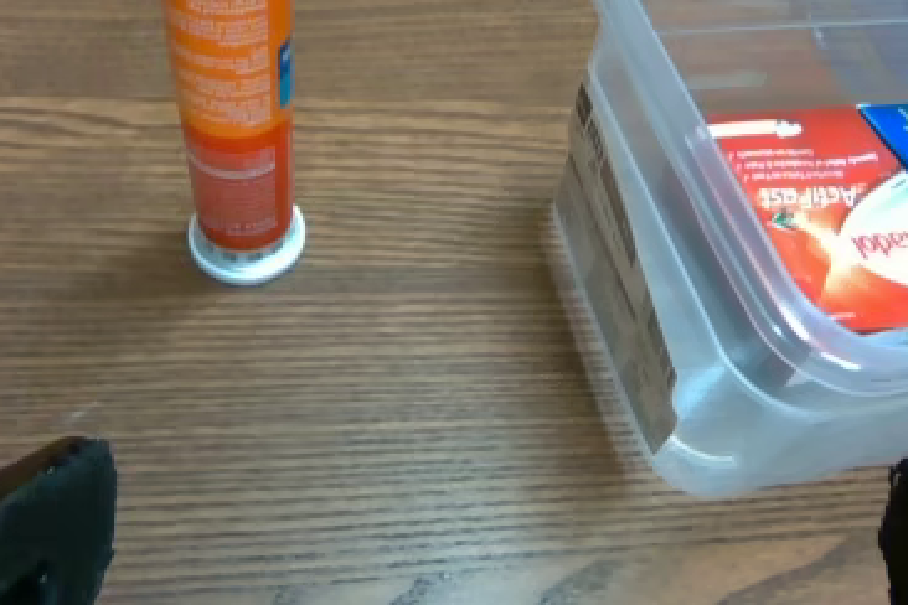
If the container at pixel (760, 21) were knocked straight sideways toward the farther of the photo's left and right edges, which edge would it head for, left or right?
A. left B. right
A

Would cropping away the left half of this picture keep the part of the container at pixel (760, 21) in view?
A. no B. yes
B

